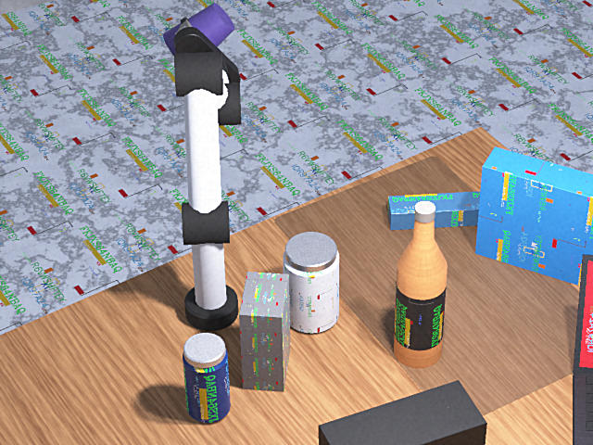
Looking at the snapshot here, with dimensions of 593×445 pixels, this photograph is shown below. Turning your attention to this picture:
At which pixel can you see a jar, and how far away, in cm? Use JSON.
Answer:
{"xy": [206, 377], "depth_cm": 238.4}

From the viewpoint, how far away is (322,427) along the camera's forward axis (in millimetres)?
2363

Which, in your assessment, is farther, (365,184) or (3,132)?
(3,132)

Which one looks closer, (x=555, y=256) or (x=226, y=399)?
(x=226, y=399)

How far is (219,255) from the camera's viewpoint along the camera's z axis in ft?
8.285

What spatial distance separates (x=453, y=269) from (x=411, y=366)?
0.786 feet

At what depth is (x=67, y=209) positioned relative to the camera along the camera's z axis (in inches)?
165.40

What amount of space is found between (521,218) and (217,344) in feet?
1.885

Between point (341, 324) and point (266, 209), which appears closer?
point (341, 324)

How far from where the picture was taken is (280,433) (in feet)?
8.003

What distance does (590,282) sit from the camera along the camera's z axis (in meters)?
2.488

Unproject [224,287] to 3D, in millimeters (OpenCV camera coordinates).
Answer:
(-115, 105, 2584)

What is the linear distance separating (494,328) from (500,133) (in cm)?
187.8

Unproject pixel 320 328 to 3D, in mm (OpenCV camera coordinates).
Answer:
(38, 170, 2586)

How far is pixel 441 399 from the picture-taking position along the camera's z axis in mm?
2402

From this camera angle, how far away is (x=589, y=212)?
256.5 cm

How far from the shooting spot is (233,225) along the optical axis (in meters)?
4.143

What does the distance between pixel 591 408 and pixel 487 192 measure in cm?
40.2

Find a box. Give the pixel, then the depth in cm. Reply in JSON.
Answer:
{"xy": [265, 331], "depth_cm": 241.8}
